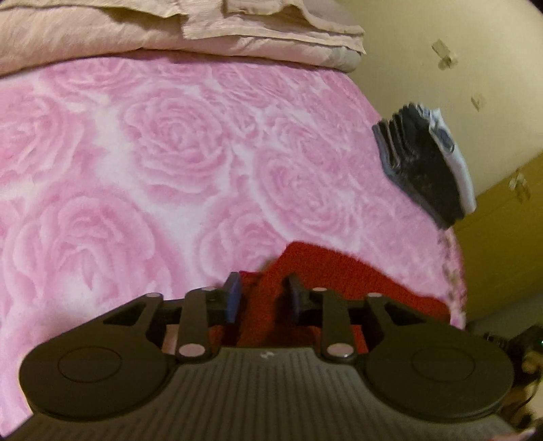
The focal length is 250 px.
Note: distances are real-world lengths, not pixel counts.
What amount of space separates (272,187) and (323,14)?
530 mm

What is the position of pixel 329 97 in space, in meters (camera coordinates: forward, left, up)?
(0.573, -0.164, 0.305)

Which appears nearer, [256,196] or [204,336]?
[204,336]

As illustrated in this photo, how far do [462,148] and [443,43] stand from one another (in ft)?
2.433

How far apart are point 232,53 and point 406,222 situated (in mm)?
488

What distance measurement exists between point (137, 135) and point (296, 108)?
30.7 cm

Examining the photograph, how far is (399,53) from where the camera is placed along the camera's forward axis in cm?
131.0

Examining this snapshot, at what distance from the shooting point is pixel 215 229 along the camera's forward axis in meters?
0.220

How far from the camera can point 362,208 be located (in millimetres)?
397

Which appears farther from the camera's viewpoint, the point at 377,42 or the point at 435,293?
the point at 377,42

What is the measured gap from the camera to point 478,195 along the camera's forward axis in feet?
4.224

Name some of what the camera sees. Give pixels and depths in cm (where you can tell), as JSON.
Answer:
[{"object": "pink rose-patterned blanket", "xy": [176, 163], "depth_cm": 22.8}, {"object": "red knitted garment", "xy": [326, 271]}]

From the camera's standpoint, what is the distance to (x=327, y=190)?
357mm

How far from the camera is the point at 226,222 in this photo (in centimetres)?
23.1

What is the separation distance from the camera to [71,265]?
0.453ft

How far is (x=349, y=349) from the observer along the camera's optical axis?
61 millimetres

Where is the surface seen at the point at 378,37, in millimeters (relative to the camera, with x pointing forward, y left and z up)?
(1348, -820, 1299)

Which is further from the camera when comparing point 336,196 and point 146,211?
point 336,196
